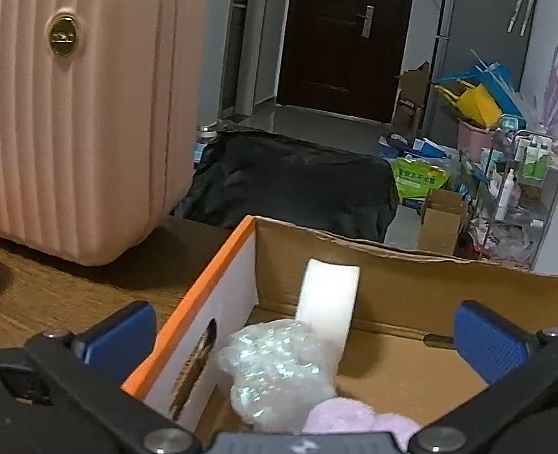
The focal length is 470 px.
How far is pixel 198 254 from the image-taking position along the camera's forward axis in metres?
0.397

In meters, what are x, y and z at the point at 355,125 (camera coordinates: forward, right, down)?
(4.356, 0.725, -0.967)

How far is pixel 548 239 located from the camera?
5.576 feet

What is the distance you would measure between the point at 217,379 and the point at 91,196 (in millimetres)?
147

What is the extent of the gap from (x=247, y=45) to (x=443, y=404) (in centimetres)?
383.0

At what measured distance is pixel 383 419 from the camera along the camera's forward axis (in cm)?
19.0

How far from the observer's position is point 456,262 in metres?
0.291

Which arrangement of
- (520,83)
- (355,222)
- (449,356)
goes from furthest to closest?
(520,83) → (355,222) → (449,356)

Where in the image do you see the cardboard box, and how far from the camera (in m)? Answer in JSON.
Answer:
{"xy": [434, 279], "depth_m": 0.300}

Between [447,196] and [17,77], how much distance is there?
2.080 m

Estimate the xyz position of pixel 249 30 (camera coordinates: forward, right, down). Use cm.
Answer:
(366.2, -26.0, -162.7)

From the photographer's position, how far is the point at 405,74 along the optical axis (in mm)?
4086

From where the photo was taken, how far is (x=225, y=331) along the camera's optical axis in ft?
0.884

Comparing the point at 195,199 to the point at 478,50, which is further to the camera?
the point at 478,50

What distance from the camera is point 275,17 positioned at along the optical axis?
4.104 metres

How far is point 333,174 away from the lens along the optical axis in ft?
3.574

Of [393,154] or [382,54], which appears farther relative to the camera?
[382,54]

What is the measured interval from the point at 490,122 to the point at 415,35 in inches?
95.53
